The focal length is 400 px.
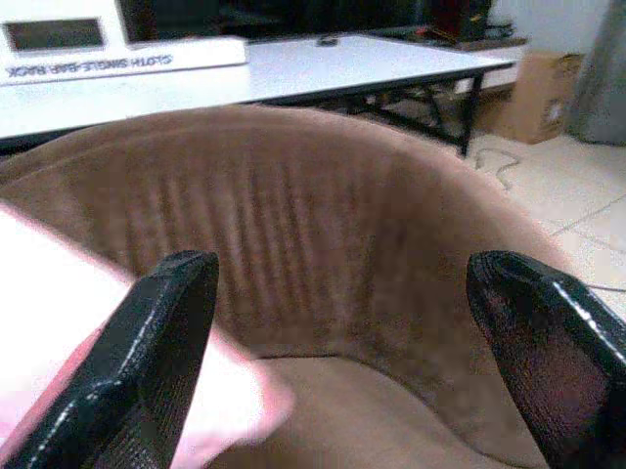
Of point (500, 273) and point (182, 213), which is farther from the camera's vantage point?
point (182, 213)

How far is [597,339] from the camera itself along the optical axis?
0.063 metres

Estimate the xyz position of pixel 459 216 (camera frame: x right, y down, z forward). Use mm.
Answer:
(183, -17, 485)

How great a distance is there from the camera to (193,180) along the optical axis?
57.9cm

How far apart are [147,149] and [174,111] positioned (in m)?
0.077

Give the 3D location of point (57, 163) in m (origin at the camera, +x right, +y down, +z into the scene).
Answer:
(-0.347, -0.092, 0.546)

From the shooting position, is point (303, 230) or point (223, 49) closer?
point (303, 230)

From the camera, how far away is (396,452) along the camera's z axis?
0.491 meters

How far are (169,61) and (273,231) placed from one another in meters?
0.637

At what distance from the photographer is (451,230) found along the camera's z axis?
1.595 ft

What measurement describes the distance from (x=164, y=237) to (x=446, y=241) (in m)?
0.388

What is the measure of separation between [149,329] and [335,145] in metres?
0.548

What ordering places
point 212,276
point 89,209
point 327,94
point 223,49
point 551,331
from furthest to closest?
point 223,49 → point 327,94 → point 89,209 → point 212,276 → point 551,331

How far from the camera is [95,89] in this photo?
83.9 cm

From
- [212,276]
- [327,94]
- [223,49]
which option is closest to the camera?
[212,276]

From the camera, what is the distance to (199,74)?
94.3cm

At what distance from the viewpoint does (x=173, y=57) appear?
975 millimetres

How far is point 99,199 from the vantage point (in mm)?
551

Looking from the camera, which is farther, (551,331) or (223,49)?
(223,49)

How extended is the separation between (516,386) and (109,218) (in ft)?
1.881

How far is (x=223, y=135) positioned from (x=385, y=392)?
1.466 ft

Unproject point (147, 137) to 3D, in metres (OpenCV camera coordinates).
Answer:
(-0.237, -0.136, 0.577)

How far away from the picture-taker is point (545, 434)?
7.5 cm
